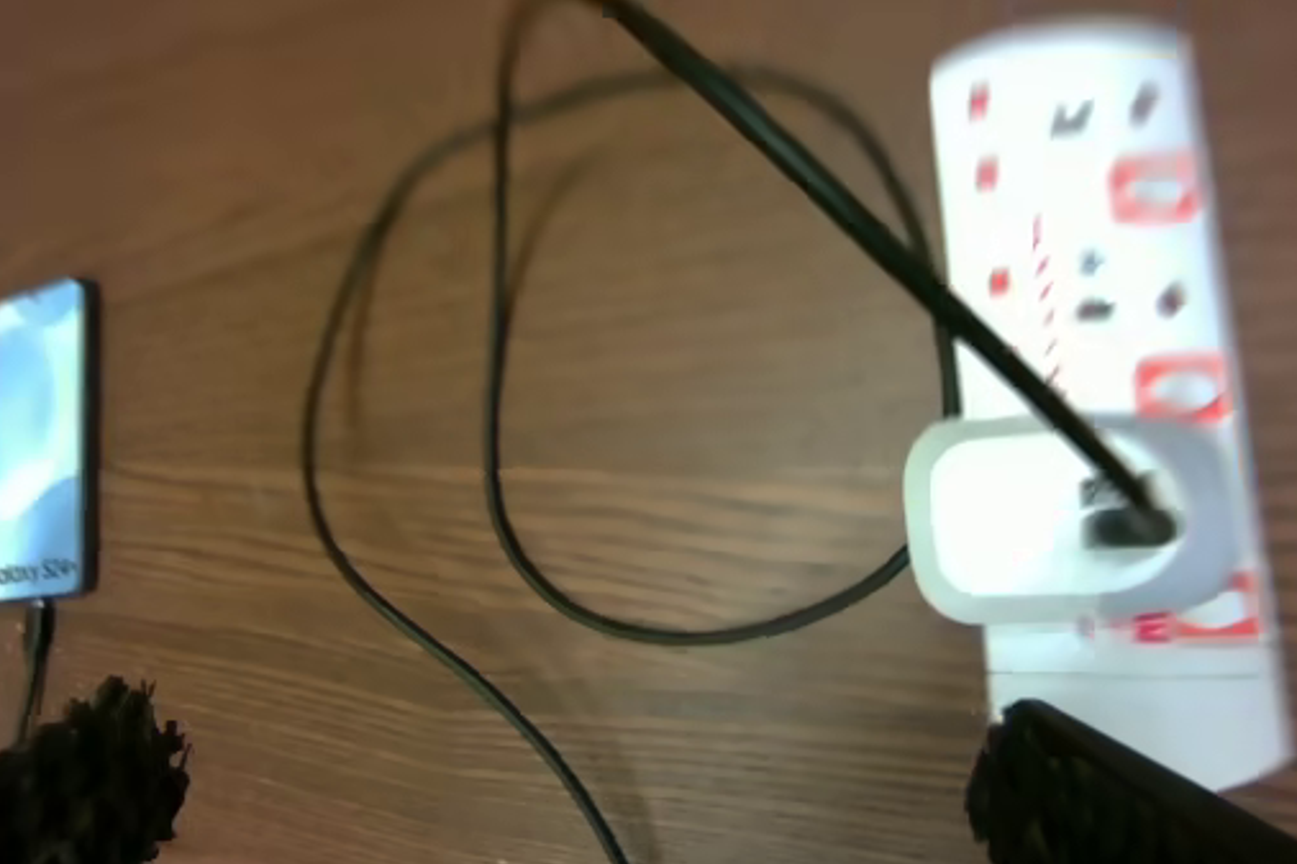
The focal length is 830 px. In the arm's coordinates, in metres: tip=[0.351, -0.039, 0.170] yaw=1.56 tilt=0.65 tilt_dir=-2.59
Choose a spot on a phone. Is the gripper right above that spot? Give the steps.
Phone: at (42, 324)
Where the gripper would land: (813, 606)
Offset right in the picture: about -0.384 m
Offset up in the picture: about 0.127 m
Picture right, in the arm's axes = (cos(yaw), sin(yaw)) = (cos(1.56), sin(1.56)) = (0.011, 1.000)
Picture up, in the arm's axes = (-sin(yaw), cos(yaw)) = (-1.000, 0.011)
Move = offset right * picture right + offset up * picture up = -0.384 * (0.011, 1.000) + 0.127 * (-1.000, 0.011) = (-0.131, -0.383) m
Target = tip + move = (0.351, -0.039) + (-0.131, -0.383) = (0.220, -0.422) m
Length of the move = sqrt((-0.131)^2 + (-0.383)^2) = 0.405 m
Lined up (within 0.02 m)? 0.405 >= 0.02, so no
